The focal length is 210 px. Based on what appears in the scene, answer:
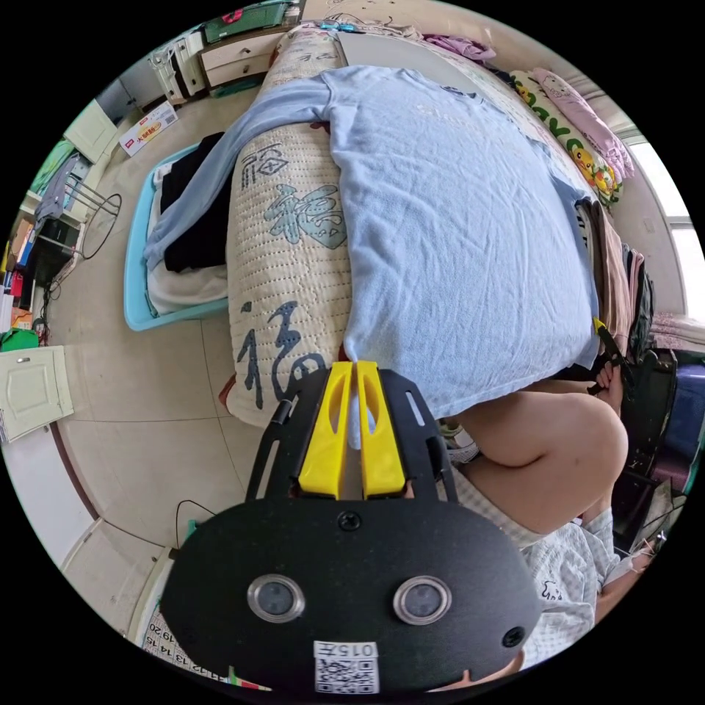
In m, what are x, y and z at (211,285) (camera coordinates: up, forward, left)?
(0.161, 0.371, 0.315)

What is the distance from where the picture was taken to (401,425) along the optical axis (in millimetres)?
80

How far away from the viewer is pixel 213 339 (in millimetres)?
608

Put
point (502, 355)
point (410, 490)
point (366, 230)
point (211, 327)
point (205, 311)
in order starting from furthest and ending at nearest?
point (211, 327) > point (205, 311) > point (502, 355) > point (366, 230) > point (410, 490)

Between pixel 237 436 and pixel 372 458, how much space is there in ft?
2.517

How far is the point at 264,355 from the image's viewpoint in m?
0.180

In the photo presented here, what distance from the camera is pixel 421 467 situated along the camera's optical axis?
0.064m

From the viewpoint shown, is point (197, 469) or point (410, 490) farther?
point (197, 469)

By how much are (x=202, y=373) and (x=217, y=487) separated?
48.8cm

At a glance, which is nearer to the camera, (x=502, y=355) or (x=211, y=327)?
(x=502, y=355)

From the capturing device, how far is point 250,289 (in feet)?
0.583

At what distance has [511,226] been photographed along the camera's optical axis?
20.1cm

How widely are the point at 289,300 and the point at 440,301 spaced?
0.139 meters

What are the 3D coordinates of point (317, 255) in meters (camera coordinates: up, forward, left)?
(0.096, 0.177, 0.035)

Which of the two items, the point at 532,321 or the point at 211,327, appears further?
the point at 211,327

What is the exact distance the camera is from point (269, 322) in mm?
175

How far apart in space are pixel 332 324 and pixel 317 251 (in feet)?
0.239

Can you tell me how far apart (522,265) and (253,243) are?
0.329m

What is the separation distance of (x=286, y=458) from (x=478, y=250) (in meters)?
0.258

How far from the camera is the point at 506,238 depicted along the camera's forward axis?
0.651 ft

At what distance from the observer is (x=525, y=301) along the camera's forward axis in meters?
0.207

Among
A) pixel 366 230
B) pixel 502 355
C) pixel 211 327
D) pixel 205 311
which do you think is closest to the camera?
pixel 366 230

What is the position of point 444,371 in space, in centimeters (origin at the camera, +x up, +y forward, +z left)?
(-1.2, 18.9, -8.7)
